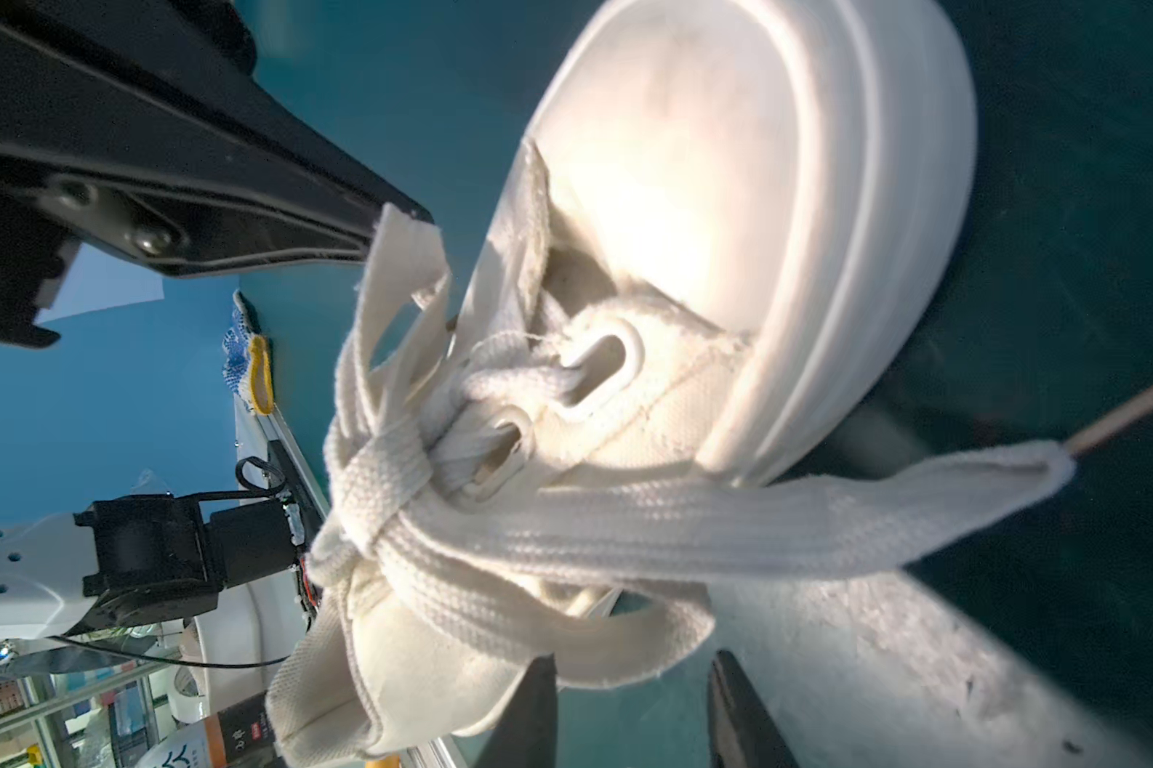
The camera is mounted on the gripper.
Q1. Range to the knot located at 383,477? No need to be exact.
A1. 96 millimetres.

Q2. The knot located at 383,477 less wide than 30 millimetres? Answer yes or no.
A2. Yes.

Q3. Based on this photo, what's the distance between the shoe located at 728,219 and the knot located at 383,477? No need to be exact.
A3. 77 millimetres.

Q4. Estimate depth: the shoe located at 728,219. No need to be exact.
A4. 74 millimetres.

